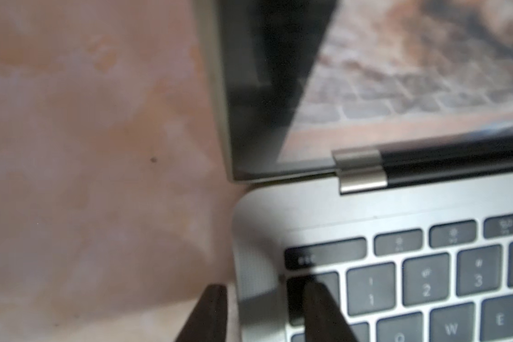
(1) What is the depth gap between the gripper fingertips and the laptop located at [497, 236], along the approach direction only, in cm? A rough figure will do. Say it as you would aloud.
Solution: One centimetre.
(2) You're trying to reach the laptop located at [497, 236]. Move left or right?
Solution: Right.
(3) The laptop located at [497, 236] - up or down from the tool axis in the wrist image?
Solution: Up.
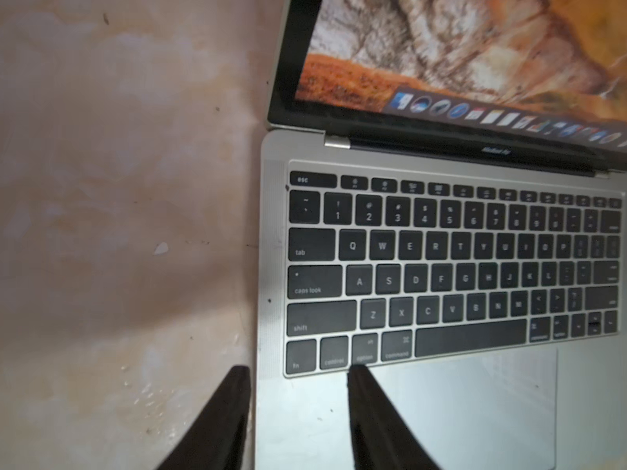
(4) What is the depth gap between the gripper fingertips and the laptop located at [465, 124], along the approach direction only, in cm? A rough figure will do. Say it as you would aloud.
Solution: Nine centimetres.
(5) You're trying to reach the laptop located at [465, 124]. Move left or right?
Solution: Right.
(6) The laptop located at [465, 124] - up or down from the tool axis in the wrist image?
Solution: Up.
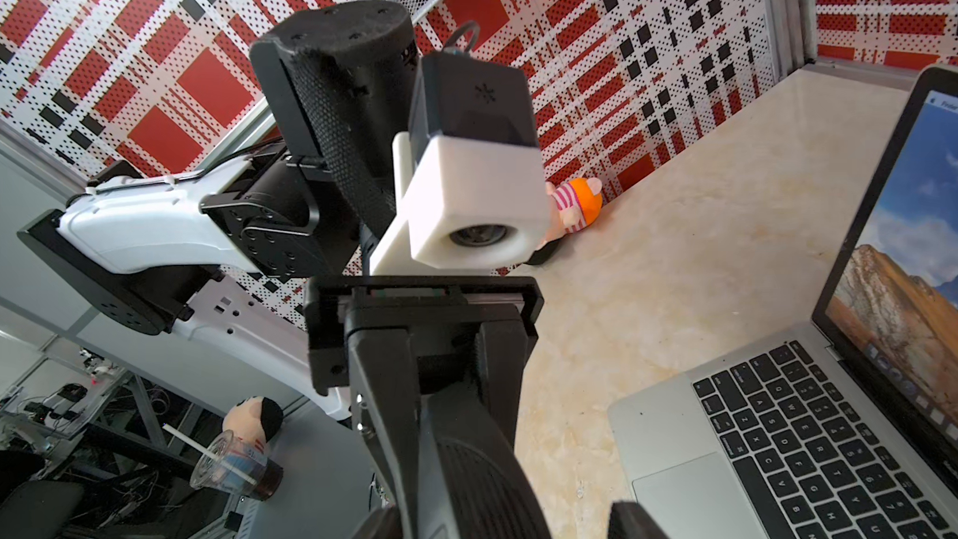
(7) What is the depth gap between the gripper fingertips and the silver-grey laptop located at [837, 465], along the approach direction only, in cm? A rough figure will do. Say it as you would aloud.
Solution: Sixteen centimetres.
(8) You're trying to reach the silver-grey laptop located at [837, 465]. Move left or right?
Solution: Right.
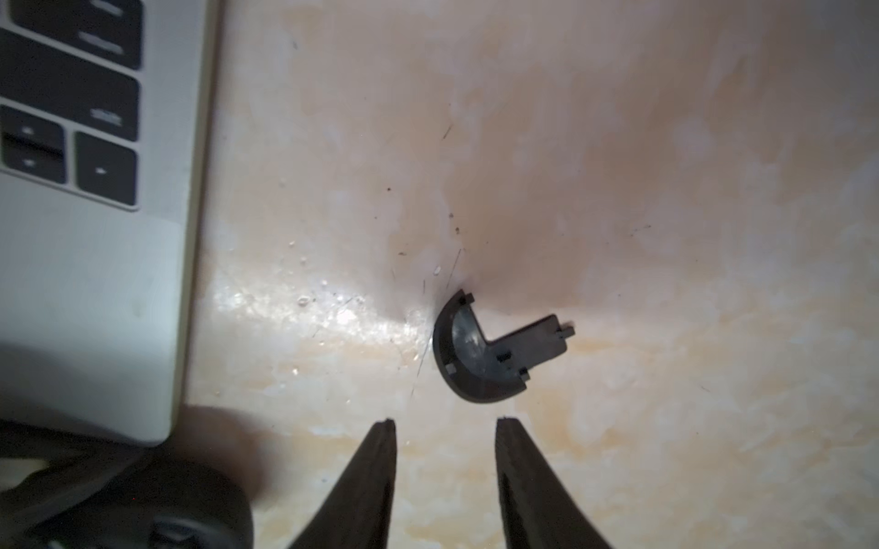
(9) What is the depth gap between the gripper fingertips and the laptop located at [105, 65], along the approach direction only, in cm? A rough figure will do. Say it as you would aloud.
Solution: Three centimetres.
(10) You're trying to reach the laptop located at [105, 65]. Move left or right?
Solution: Left.
